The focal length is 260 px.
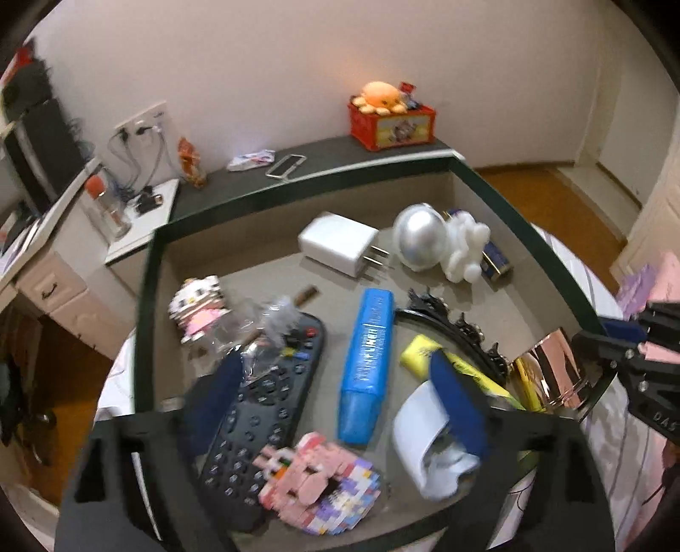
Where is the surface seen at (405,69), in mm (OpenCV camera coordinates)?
(327, -955, 875)

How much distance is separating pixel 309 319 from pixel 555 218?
1.921m

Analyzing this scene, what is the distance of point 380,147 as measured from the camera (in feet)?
3.133

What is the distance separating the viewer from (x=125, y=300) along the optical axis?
772mm

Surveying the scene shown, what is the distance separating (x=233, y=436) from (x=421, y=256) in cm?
17.2

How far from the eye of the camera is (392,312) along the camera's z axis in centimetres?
17.1

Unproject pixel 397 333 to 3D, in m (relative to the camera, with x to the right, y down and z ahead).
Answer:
(0.043, 0.037, 0.172)

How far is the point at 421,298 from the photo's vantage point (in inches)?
6.81

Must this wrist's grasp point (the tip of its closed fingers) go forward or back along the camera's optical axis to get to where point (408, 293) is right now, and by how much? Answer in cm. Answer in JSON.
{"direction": "forward", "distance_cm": 5.5}

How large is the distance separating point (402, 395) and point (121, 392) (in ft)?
0.734

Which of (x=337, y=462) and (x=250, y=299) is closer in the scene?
(x=337, y=462)

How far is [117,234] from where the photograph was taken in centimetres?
72.7

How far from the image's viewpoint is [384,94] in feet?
2.583

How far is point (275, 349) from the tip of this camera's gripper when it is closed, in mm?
42

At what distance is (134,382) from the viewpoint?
0.346 feet

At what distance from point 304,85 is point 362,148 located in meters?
0.368

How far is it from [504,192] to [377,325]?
70.93 inches

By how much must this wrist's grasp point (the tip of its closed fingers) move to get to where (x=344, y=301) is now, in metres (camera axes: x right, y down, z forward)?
(0.009, -0.019, 0.060)

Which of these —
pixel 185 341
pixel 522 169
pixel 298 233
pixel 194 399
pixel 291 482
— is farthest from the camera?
pixel 522 169

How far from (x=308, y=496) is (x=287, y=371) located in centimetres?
7.6

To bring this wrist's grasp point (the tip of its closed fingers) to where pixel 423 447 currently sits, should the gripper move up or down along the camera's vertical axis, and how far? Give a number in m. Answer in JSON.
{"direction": "down", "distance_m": 0.035}

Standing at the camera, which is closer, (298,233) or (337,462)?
(337,462)

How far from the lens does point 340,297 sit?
0.193 m

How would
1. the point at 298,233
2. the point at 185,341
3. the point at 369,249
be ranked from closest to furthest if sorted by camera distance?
the point at 185,341, the point at 369,249, the point at 298,233

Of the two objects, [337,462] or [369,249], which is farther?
[369,249]

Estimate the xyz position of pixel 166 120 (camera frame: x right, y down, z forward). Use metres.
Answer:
(-0.652, -0.619, 0.728)

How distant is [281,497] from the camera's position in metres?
0.091
